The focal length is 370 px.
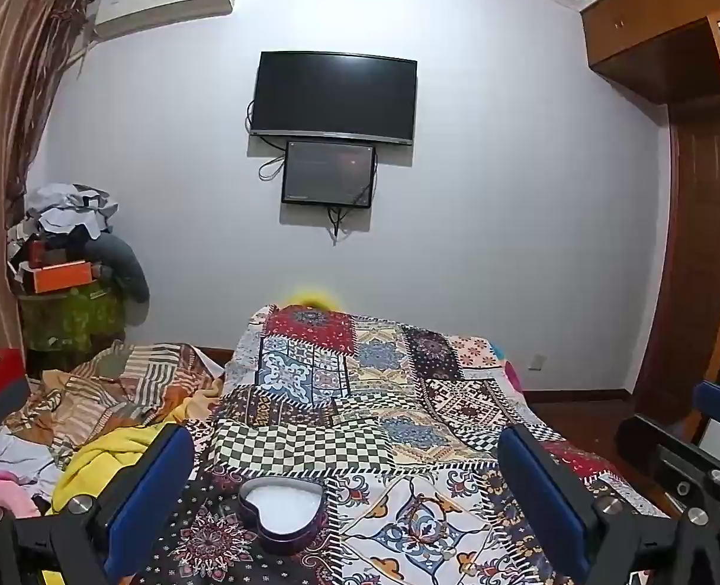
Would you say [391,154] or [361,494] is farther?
[391,154]

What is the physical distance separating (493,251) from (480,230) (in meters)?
0.125

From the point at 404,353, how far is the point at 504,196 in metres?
1.139

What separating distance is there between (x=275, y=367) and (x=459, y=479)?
0.480 metres

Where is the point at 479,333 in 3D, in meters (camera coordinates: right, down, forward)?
(0.623, 0.206, 1.820)

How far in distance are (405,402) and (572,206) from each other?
159.9cm

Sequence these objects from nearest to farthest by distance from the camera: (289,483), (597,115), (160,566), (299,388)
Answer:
(160,566) < (289,483) < (299,388) < (597,115)

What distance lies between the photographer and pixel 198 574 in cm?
25.3

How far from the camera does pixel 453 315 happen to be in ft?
5.876

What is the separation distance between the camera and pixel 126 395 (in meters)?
0.880

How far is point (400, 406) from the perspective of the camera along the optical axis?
704mm

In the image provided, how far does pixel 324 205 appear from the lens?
158.9cm

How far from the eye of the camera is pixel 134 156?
1.510m

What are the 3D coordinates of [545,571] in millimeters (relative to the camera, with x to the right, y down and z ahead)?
(193, 274, 249)

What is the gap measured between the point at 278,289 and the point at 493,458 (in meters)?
1.390

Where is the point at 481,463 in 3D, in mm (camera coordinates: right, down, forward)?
(178, 242, 463)

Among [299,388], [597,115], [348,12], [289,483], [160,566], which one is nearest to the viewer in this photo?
[160,566]

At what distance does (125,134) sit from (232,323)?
1184mm

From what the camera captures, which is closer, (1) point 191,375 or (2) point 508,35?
(1) point 191,375

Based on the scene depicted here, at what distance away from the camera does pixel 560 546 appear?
61mm

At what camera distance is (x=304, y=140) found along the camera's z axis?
152.4cm

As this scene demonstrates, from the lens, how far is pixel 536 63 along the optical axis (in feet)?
5.037

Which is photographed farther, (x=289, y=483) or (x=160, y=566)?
(x=289, y=483)
